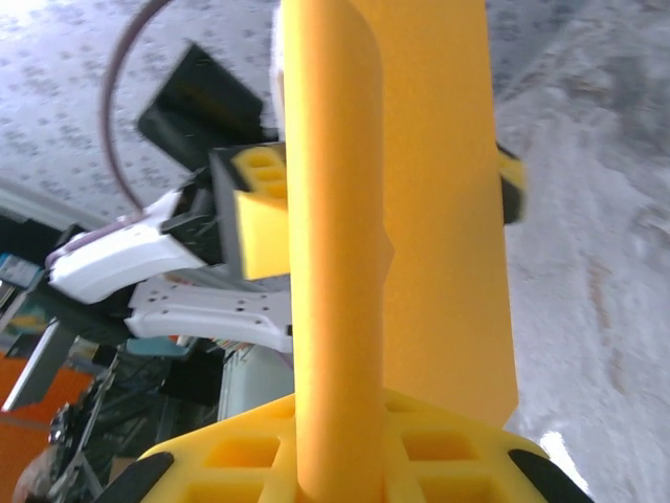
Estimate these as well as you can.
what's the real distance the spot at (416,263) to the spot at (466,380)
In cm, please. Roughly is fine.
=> 5 centimeters
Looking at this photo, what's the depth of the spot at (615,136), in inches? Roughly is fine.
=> 16 inches
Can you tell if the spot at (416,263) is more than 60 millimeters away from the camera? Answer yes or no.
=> yes
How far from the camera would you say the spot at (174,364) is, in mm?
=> 2996 millimeters
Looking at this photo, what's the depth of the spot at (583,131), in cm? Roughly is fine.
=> 45 centimeters
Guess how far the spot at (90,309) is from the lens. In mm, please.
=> 441 millimeters
